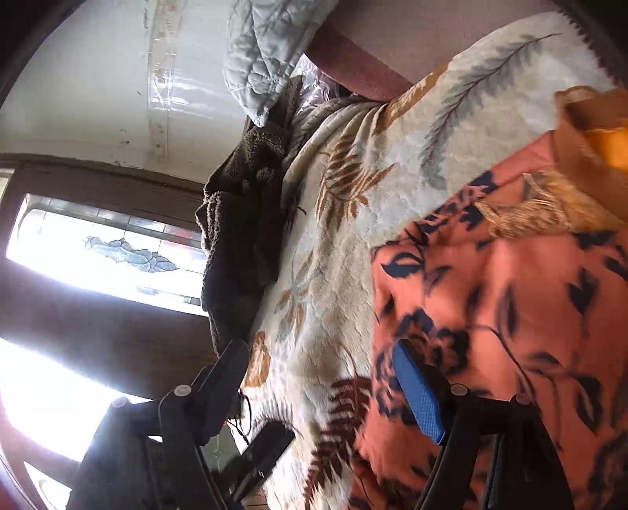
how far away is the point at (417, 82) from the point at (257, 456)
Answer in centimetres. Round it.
46 centimetres
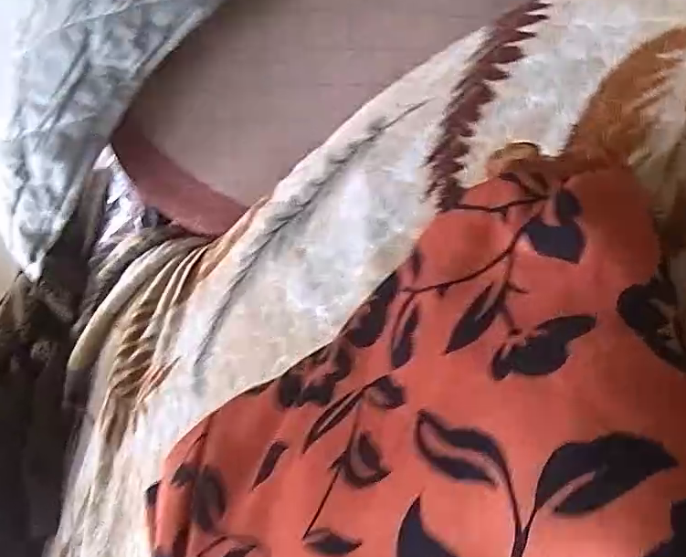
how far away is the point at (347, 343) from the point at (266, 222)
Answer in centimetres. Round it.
26 centimetres
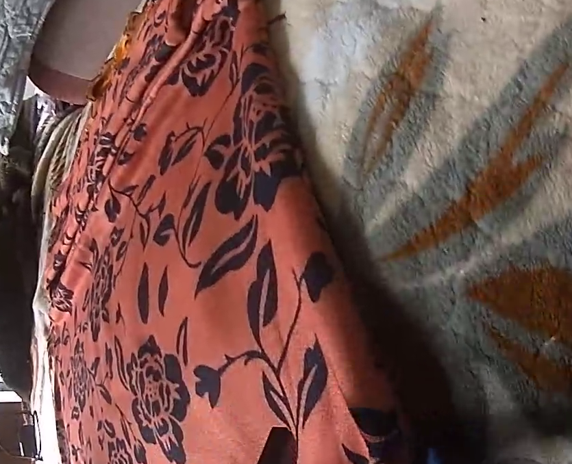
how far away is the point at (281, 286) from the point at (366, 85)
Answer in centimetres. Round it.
7 centimetres
